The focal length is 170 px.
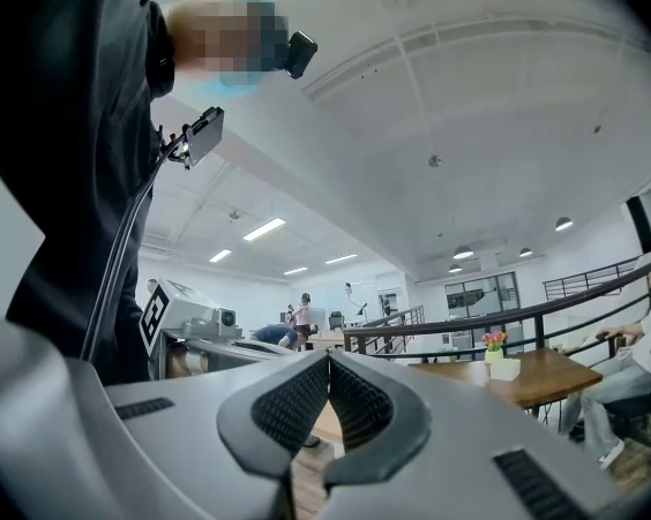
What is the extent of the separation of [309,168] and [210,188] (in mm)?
2572

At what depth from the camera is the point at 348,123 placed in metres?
2.10

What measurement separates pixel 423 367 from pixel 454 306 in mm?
8146

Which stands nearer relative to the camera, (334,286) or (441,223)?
(441,223)

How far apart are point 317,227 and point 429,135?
365.9 centimetres

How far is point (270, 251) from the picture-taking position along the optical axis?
21.852 ft

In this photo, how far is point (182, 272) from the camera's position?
5414mm

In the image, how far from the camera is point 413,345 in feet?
12.85

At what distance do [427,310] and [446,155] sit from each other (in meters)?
7.11

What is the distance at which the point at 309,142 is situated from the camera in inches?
63.96

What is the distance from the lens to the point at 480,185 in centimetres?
318.3

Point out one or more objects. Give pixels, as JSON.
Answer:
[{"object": "white holder", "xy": [504, 370]}]

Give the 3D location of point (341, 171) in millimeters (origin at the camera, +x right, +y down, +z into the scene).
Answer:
(194, -1146, 2109)

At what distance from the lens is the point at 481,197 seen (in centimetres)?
362.9

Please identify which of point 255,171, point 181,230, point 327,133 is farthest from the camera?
point 181,230

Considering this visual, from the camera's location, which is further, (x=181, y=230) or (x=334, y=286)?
(x=334, y=286)

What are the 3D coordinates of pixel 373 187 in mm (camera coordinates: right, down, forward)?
(954, -1473, 3307)

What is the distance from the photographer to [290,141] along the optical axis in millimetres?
1332
